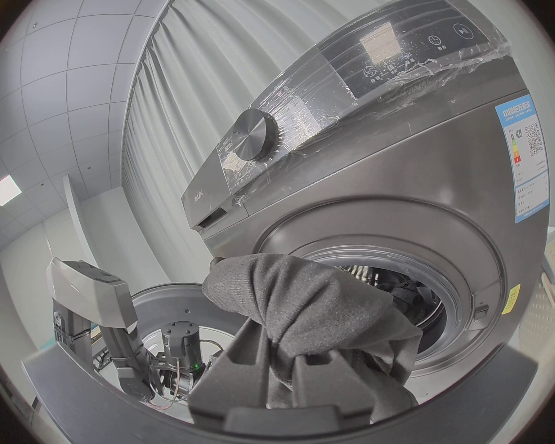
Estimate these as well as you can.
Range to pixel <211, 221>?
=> 0.317 m
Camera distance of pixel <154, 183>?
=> 1.639 m
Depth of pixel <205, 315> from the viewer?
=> 0.279 m
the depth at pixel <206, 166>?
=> 0.265 m
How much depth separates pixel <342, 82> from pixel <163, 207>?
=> 1.629 m
